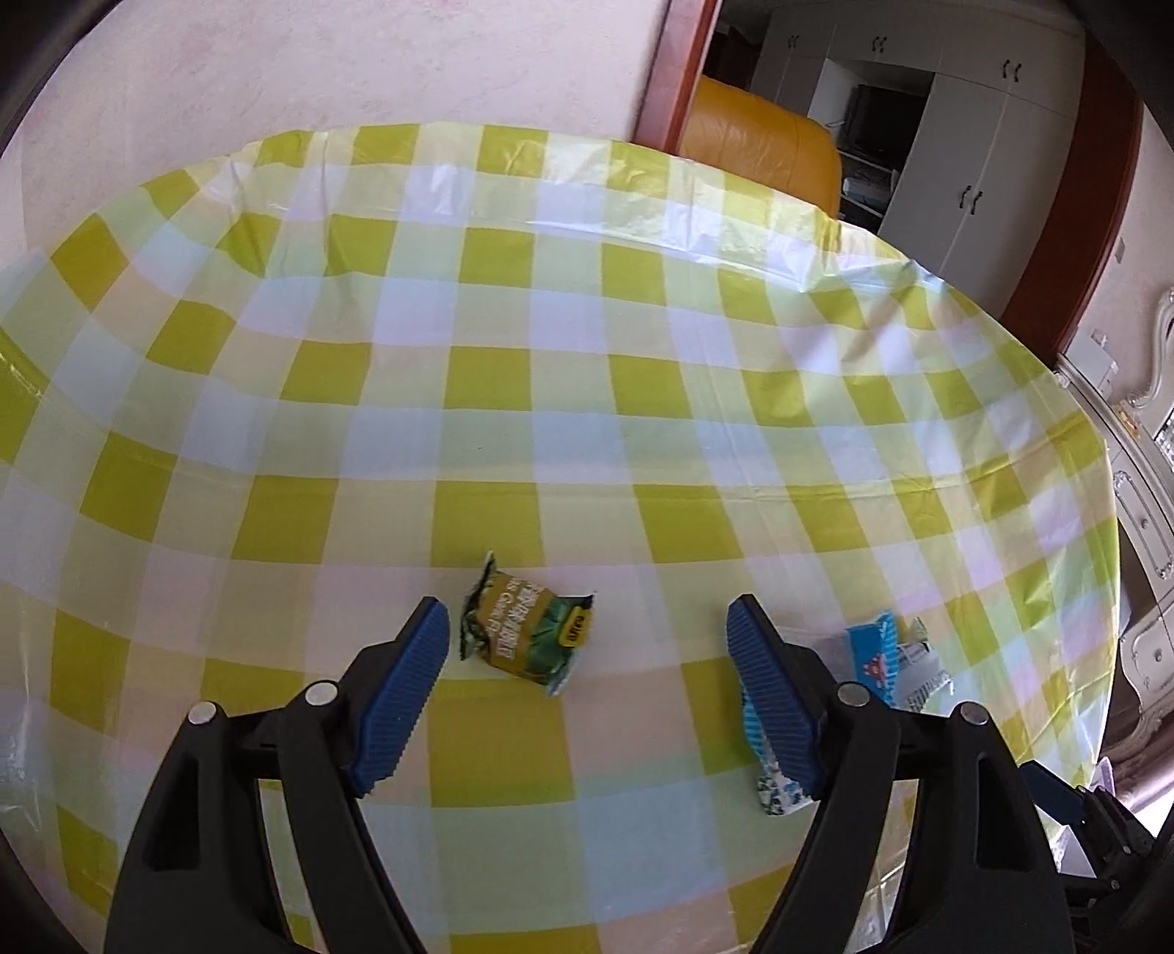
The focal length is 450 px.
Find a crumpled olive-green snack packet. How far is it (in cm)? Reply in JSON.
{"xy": [525, 630], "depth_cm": 17.5}
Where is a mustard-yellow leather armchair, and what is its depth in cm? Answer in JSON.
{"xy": [763, 150], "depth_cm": 92.4}
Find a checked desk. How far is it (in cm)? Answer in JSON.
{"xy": [587, 366], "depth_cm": 31.2}
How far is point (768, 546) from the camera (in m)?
0.26
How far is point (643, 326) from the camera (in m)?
0.34
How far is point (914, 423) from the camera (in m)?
0.34
